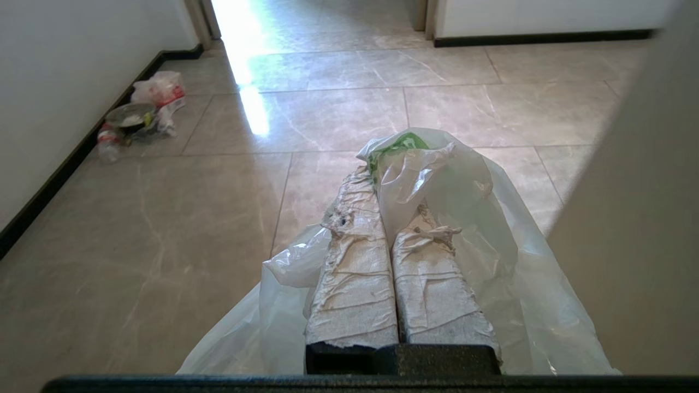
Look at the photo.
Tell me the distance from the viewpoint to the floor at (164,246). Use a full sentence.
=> From the viewpoint of this photo, the floor at (164,246) is 97.9 cm away.
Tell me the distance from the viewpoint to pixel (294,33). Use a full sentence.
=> From the viewpoint of this photo, pixel (294,33) is 195.3 cm away.
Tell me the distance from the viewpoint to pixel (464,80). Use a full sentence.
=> From the viewpoint of this photo, pixel (464,80) is 150.3 cm away.
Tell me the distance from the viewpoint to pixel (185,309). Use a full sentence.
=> From the viewpoint of this photo, pixel (185,309) is 84.4 cm away.
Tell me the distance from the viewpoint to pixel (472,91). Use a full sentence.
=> From the viewpoint of this photo, pixel (472,91) is 143.8 cm away.
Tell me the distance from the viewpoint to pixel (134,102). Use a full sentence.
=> From the viewpoint of this photo, pixel (134,102) is 136.2 cm away.
